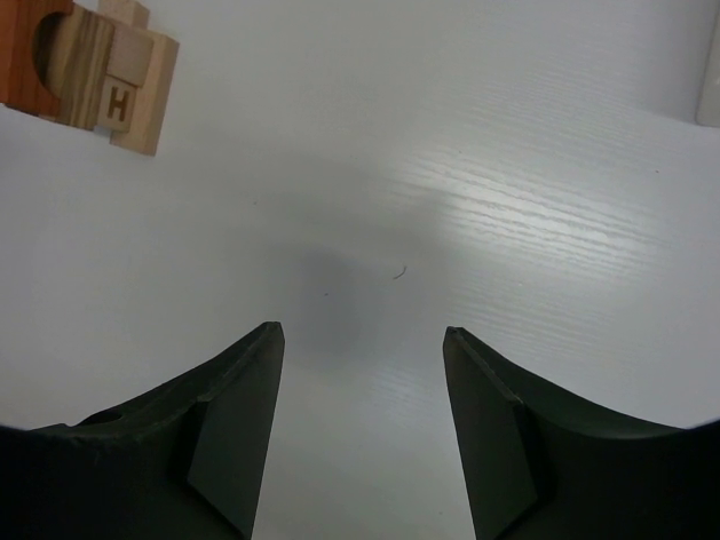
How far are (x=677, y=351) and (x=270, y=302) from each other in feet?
0.84

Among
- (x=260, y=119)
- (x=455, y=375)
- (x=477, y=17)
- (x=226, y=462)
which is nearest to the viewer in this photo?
(x=226, y=462)

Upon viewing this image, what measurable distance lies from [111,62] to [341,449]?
27.7 cm

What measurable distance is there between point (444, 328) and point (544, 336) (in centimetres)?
6.2

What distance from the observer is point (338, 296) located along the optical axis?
0.29m

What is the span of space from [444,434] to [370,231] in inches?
5.60

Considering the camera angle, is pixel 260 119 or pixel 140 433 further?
pixel 260 119

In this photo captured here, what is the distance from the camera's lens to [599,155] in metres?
0.26

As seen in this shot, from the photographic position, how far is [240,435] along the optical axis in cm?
10.2

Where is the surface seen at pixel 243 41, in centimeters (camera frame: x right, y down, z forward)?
(-7.4, -14.4, 28.4)

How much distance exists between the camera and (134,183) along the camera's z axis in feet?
1.01

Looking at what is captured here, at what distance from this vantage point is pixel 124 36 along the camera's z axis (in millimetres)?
254

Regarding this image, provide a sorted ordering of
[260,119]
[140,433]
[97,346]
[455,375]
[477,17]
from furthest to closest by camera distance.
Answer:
1. [97,346]
2. [260,119]
3. [477,17]
4. [455,375]
5. [140,433]

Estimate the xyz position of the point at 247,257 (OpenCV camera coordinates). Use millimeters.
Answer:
(-75, -8, 301)

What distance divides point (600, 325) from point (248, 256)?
0.747 ft

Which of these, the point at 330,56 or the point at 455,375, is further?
the point at 330,56

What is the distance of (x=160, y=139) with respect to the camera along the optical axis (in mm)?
300

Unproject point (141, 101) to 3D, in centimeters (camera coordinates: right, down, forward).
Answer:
(-13.8, -10.7, 28.5)

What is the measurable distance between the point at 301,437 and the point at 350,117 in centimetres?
21.6

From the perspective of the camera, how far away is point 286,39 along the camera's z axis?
0.28 metres

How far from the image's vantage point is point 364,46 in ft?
0.90

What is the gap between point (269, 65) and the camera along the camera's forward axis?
0.28 metres
